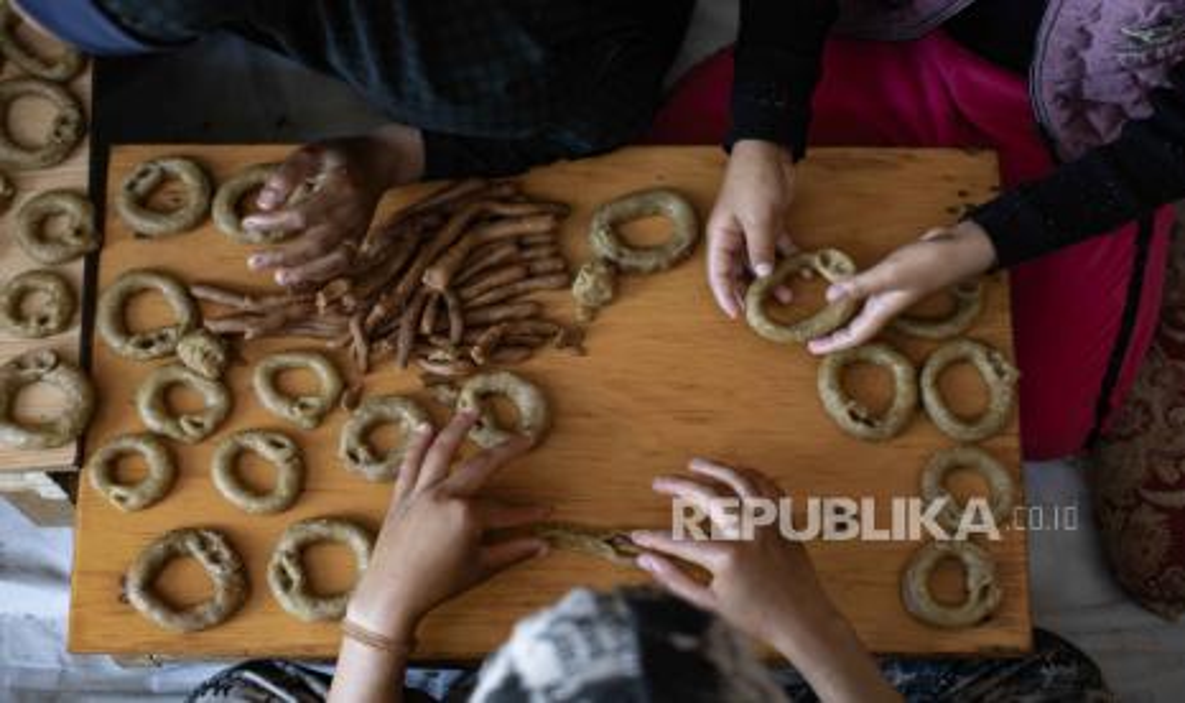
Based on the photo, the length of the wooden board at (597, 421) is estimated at 0.8 meters.
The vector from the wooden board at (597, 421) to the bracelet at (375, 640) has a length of 0.3 meters.
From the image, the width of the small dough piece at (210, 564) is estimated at 0.1 meters.
